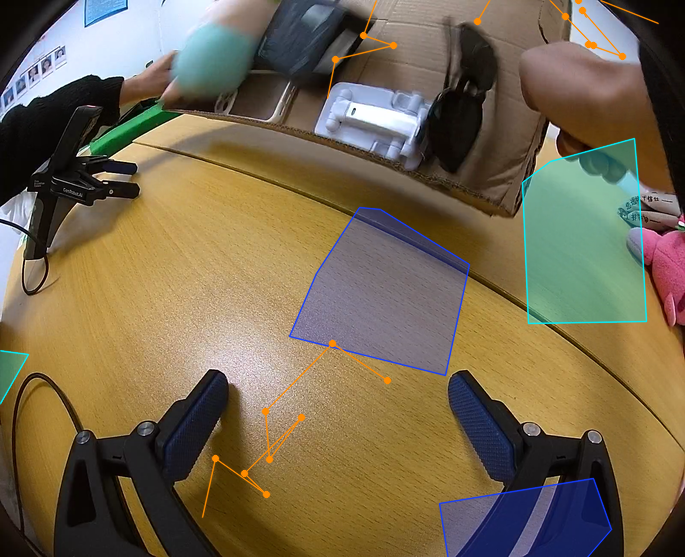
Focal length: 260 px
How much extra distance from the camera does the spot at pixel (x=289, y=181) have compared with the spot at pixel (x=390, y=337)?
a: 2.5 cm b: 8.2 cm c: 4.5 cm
b: 8.2 cm
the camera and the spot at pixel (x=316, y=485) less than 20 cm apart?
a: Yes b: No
a: Yes
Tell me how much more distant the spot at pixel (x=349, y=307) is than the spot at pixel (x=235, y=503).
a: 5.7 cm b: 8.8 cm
a: 5.7 cm
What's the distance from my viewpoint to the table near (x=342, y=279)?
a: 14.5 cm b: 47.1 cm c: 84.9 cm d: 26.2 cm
a: 14.5 cm
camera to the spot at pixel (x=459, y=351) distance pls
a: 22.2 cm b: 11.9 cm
b: 11.9 cm
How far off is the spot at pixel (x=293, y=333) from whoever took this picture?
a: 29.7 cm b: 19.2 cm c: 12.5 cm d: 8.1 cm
c: 12.5 cm
